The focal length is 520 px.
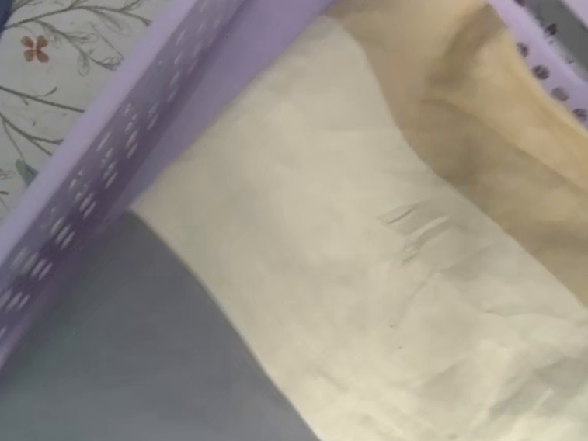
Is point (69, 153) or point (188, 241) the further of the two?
point (188, 241)

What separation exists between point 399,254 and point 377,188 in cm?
2.5

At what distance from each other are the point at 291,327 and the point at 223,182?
0.184 ft

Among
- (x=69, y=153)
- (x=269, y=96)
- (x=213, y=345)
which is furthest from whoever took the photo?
(x=269, y=96)

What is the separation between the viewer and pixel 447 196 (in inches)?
8.38

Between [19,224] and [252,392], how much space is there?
9.4 cm

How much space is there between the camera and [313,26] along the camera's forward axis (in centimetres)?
21.6

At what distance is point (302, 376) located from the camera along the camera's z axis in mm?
190

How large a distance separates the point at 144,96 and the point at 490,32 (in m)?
0.138

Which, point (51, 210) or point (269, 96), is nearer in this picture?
point (51, 210)

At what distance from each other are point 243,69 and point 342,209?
10.0 cm

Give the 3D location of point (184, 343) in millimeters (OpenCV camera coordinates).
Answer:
(-39, 41, 177)

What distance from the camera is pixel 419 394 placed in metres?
0.199

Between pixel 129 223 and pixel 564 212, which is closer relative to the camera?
pixel 129 223

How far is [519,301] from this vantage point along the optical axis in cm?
20.8

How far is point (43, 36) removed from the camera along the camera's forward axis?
0.237 m

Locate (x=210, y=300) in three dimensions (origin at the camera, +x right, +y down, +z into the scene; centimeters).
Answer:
(-3.0, 2.7, 18.3)

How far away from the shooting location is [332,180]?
0.203 meters

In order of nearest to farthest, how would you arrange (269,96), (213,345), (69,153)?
(69,153) → (213,345) → (269,96)

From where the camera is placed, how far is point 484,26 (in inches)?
8.92

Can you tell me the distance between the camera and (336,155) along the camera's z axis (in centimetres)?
20.5

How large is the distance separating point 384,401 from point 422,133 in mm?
99

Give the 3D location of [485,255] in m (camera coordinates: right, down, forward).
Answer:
(0.074, 0.014, 0.210)
